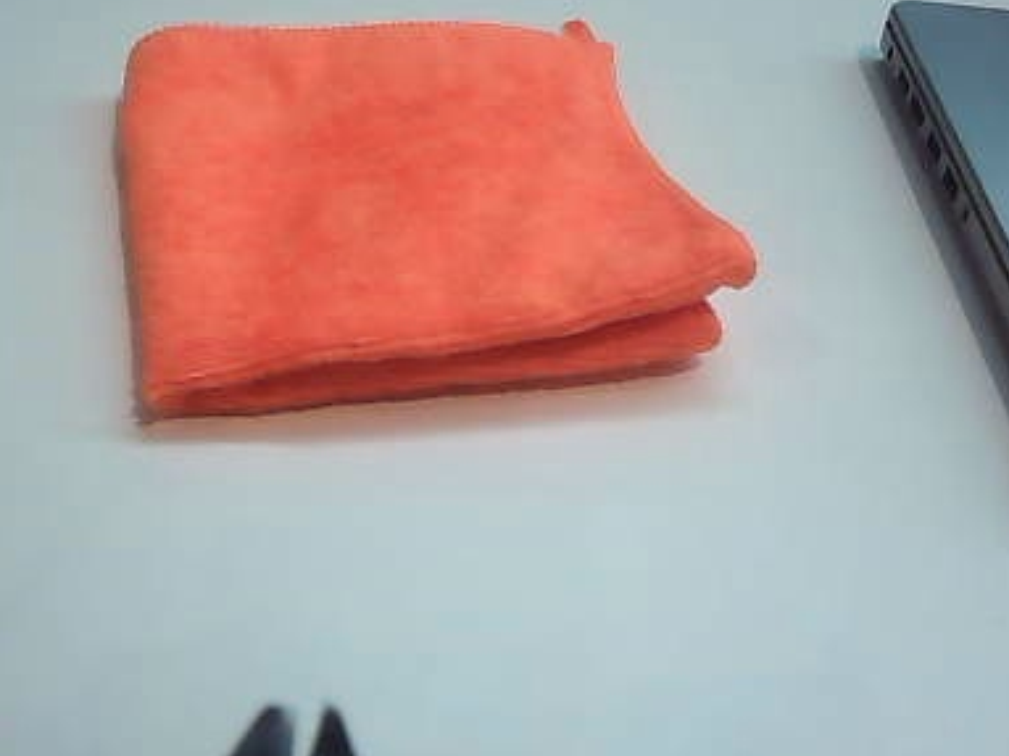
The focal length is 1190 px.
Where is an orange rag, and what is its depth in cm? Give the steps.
Location: (380, 209)
Endpoints: (128, 227), (674, 180)
Size in pixels = √((674 - 128)² + (227 - 180)²) = 548 px
Real size ≈ 14.9 cm
Depth = focal length · real size / size in pixels = 1190 · 14.9 / 548 = 32.4 cm
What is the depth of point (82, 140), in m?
0.37
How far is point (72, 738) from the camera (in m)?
0.22
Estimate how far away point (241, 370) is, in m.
0.27
